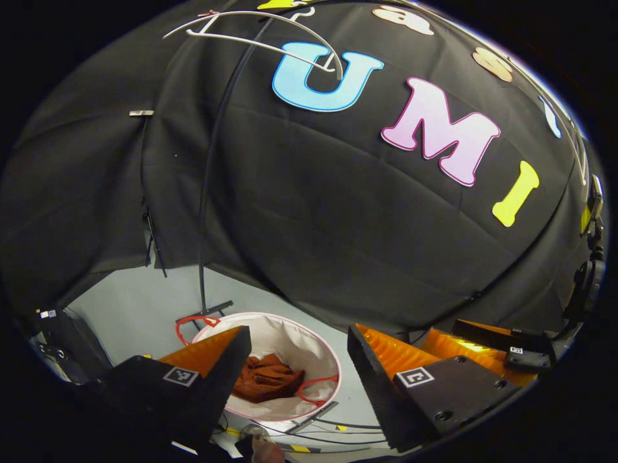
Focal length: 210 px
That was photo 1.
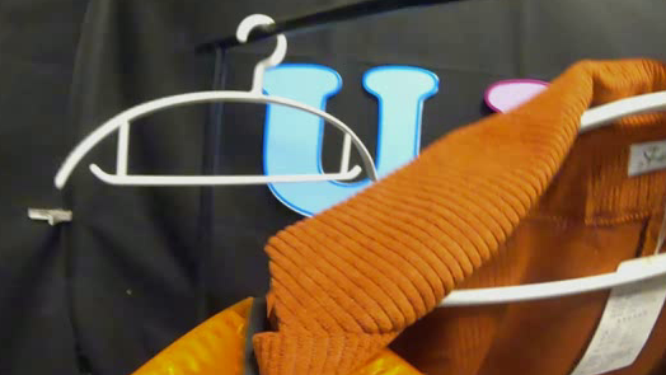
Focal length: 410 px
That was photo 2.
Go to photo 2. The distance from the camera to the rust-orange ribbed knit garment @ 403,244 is 11 centimeters.
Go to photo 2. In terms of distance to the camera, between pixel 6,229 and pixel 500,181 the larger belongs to pixel 6,229.
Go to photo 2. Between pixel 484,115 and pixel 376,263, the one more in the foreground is pixel 376,263.
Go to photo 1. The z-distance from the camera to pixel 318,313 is 96 centimeters.
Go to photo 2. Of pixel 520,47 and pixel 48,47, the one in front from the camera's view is pixel 520,47.
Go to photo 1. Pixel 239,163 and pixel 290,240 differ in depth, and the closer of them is pixel 239,163.
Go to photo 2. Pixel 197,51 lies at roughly 52 centimeters from the camera.
